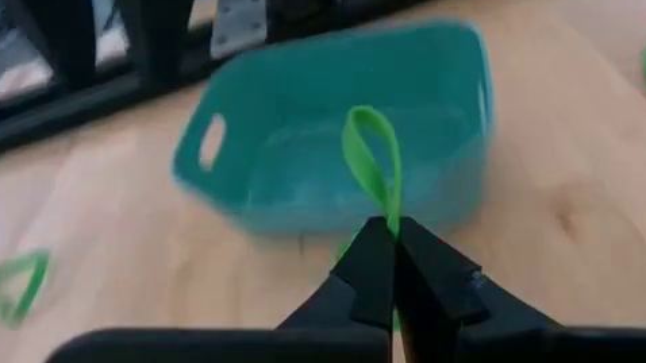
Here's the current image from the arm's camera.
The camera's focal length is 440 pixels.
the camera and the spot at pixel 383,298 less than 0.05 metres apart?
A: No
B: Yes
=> A
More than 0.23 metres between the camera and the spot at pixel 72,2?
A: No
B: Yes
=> A
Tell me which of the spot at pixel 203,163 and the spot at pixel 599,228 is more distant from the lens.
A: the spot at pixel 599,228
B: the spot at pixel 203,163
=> B
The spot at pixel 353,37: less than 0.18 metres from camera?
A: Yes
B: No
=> B
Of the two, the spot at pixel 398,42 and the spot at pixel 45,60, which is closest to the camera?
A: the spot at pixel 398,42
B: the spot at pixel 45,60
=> B
